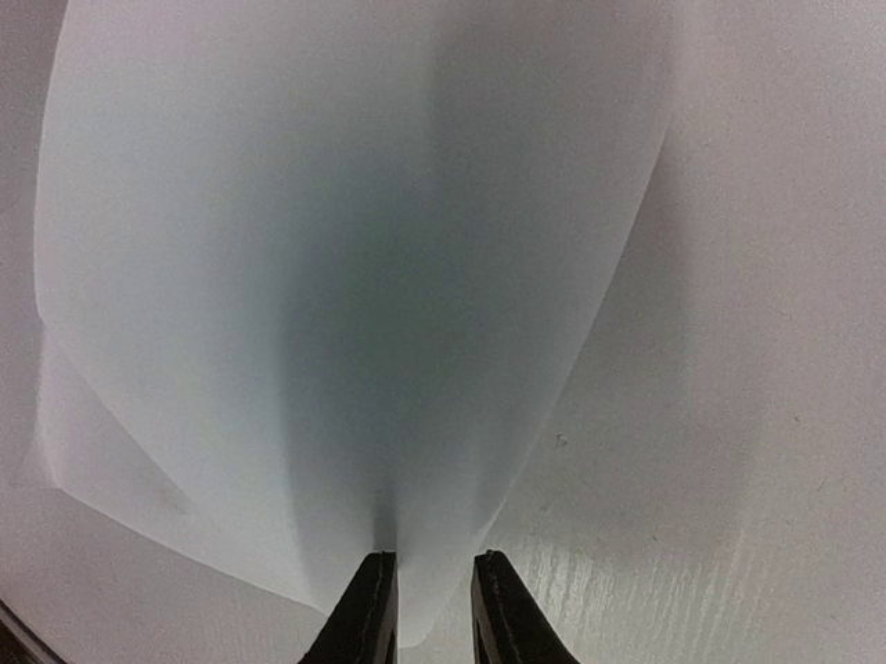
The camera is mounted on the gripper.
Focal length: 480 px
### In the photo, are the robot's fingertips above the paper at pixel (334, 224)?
no

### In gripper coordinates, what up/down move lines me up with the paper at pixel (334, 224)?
up 5.7 cm

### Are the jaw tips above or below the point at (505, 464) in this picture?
below

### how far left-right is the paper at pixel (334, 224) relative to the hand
left 3.0 cm

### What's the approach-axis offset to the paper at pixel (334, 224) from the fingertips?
6.8 cm

